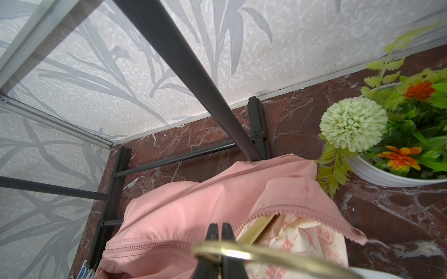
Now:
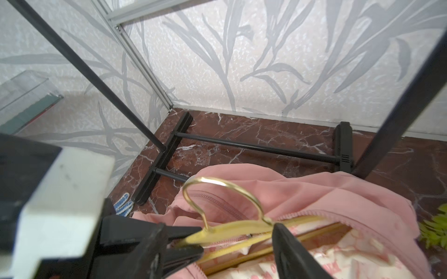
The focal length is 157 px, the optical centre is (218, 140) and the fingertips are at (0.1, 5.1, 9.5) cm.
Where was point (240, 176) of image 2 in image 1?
[150, 206]
